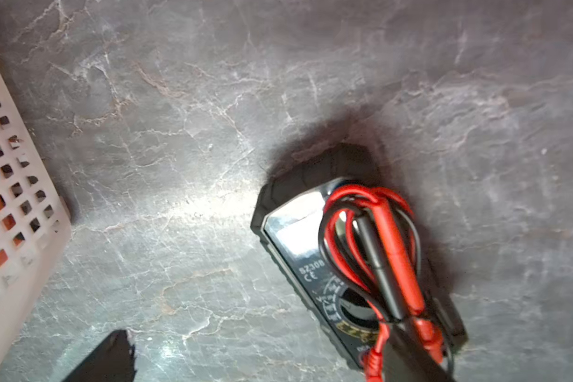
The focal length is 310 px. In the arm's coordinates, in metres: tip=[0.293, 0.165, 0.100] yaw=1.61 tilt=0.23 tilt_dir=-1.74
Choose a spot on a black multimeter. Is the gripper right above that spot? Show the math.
Black multimeter: pixel (300, 243)
Going straight down, the gripper lands at: (284, 232)
Offset right in the picture ≈ 0.008 m
Offset up in the picture ≈ -0.003 m
Picture right, in the arm's axes = (cos(yaw), sin(yaw)) = (cos(1.61), sin(1.61)) = (-0.039, 0.999)
Picture up, in the arm's axes = (-sin(yaw), cos(yaw)) = (-0.999, -0.039)
Move = offset right × picture right + offset up × picture up = 0.008 × (-0.039, 0.999) + (-0.003) × (-0.999, -0.039) = (0.003, 0.008) m
Goal = tip + move = (0.293, 0.165) + (0.003, 0.008) = (0.296, 0.173) m
Distance to move = √(0.003² + 0.008²) = 0.009 m
Lined up (within 0.02 m)? 0.009 < 0.02, so yes
